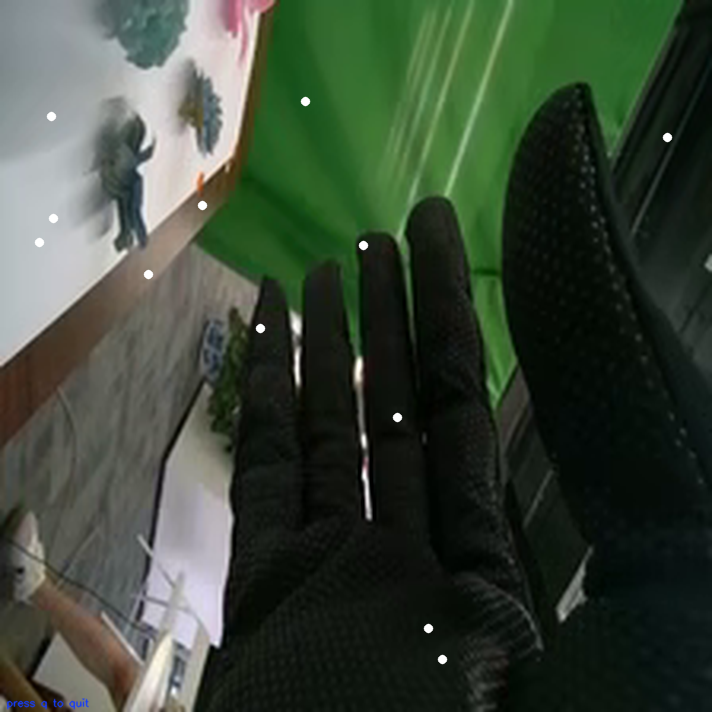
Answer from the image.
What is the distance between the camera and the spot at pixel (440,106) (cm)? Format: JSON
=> {"result_cm": 126}
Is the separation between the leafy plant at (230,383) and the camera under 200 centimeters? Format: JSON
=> {"result": false}
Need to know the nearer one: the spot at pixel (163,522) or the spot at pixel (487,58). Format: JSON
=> {"result": "spot at pixel (487,58)"}
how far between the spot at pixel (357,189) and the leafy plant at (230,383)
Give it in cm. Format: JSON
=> {"result_cm": 183}
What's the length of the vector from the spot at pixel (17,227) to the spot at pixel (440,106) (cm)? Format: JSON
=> {"result_cm": 128}
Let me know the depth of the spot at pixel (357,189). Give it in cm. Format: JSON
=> {"result_cm": 137}
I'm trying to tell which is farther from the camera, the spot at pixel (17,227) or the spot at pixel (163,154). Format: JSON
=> {"result": "spot at pixel (163,154)"}
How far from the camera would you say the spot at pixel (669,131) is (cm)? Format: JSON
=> {"result_cm": 192}
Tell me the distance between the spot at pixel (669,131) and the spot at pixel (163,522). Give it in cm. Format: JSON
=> {"result_cm": 341}
